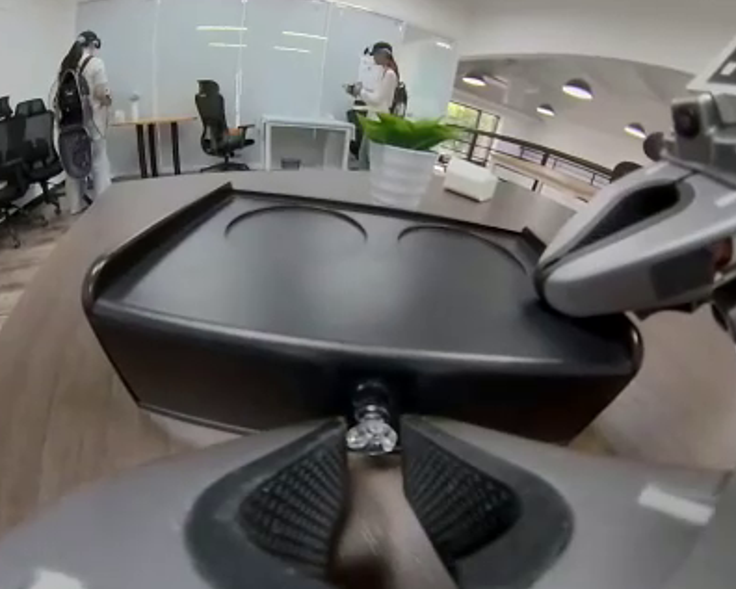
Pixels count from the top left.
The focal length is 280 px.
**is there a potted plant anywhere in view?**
Yes, there's a green plant in a white pot behind the black box.

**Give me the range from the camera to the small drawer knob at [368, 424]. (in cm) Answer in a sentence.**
The distance between the lens and the small drawer knob at [368, 424] is 10.9 cm.

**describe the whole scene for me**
A gripper is lined up with a clear knob on the front of a black box that sits on a wood-look table, and a second gripper rests near the box's right side. Behind it are a potted plant and a small white box. The background is an office with chairs, desks, glass panels and two people standing.

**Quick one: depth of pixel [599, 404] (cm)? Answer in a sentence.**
The z-distance from the camera to pixel [599, 404] is 10.9 cm.

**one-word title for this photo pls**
Gripping

